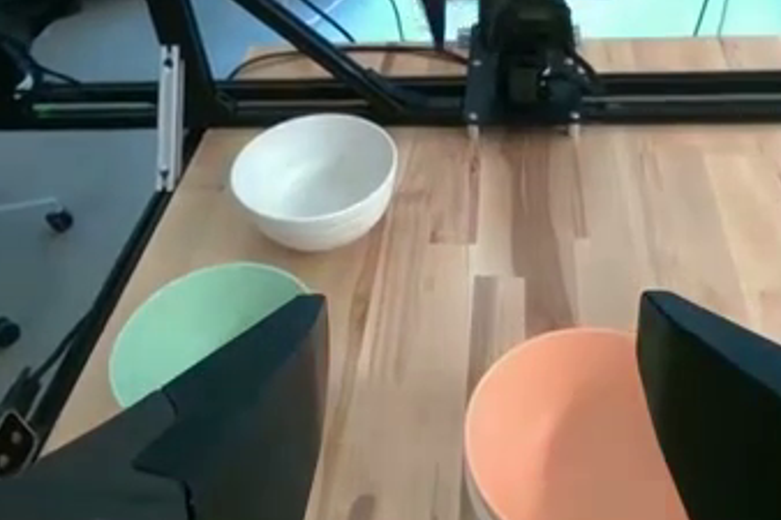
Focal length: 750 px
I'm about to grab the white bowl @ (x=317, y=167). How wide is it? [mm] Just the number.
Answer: 147
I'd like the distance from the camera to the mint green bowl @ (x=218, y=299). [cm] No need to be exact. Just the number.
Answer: 59
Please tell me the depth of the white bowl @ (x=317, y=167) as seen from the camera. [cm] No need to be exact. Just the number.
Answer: 74
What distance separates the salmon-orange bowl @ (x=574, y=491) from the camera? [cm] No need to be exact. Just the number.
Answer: 44
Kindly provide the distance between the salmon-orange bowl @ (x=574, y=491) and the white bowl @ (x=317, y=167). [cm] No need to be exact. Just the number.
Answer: 41
